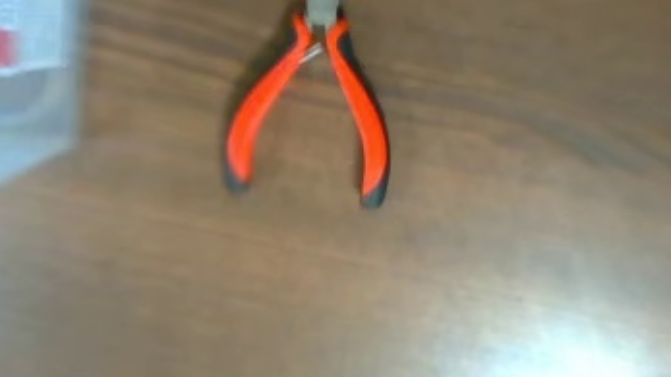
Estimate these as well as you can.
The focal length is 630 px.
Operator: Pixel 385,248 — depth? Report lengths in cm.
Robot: Approx. 29 cm.
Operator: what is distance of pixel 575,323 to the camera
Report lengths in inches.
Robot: Approx. 12 in.
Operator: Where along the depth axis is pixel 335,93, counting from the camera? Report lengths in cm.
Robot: Approx. 28 cm.
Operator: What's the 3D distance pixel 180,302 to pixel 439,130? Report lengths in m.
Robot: Approx. 0.15 m.
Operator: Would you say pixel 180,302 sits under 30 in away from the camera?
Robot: Yes.
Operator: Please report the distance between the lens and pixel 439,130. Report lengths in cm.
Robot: Approx. 28 cm.
